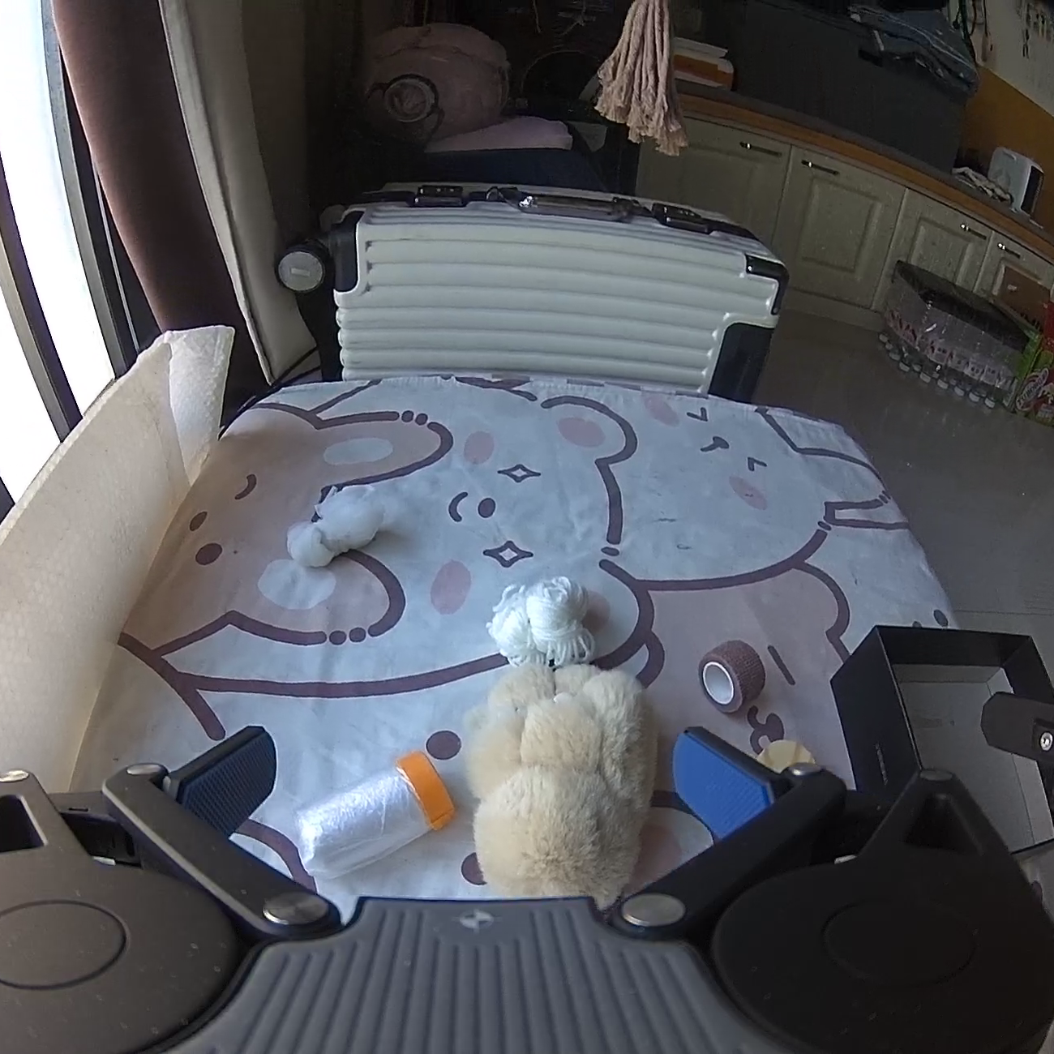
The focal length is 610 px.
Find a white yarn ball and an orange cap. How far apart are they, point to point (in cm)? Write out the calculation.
White yarn ball: pixel (546, 620), depth: about 37.8 cm
Orange cap: pixel (426, 790), depth: about 31.0 cm
Difference across the image: about 11.2 cm
Depth difference = 37.8 - 31.0 = 6.8 cm
Straight-line distance = sqrt(difference across the image^2 + depth difference^2) = sqrt(11.2^2 + 6.8^2) = 13.1 cm
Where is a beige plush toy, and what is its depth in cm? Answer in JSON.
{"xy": [570, 778], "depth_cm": 27.8}
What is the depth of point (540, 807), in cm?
26.8
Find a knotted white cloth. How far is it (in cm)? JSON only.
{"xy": [341, 535], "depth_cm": 44.9}
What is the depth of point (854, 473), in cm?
56.8
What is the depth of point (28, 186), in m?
0.35
